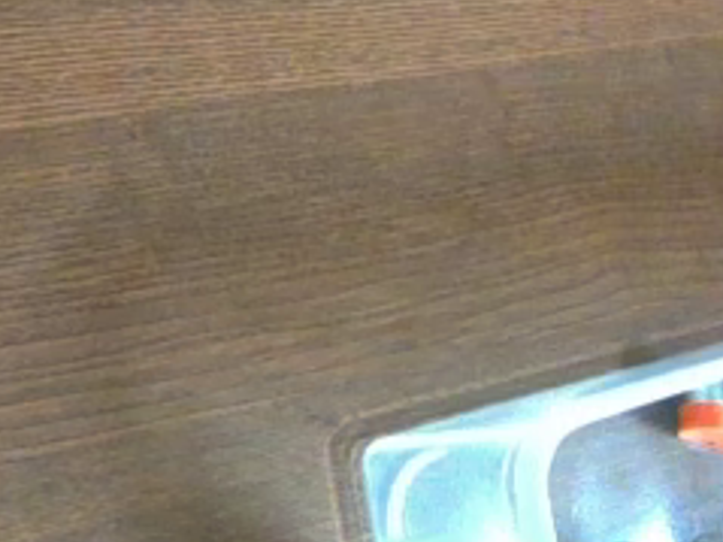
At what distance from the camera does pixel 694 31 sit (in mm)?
465

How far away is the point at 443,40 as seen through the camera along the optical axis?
39.3 centimetres

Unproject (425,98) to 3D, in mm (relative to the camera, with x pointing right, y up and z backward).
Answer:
(22, 65, -385)

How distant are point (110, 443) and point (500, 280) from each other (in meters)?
0.164

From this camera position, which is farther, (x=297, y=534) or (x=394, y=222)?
(x=394, y=222)

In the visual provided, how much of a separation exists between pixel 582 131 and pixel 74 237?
217 mm

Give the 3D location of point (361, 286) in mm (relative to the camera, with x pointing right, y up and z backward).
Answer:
(-2, -5, -359)

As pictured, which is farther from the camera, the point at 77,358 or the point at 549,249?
the point at 549,249

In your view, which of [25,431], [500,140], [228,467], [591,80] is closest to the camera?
[25,431]

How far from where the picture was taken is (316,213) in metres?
0.353

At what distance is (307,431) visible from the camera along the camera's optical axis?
0.340m

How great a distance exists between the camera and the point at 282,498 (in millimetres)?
332

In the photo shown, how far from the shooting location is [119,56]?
0.321 m

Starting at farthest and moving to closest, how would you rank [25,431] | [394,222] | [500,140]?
[500,140], [394,222], [25,431]

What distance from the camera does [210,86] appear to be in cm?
33.7

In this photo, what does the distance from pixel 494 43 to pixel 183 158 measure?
144 mm

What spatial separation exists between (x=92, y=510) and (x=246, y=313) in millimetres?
83

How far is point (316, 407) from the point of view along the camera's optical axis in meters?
0.343

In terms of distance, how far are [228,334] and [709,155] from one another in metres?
0.238

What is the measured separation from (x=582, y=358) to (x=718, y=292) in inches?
3.12

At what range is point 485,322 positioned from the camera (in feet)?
1.264

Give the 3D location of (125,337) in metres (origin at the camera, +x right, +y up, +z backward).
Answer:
(-0.076, -0.022, -0.310)

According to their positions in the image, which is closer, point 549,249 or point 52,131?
point 52,131
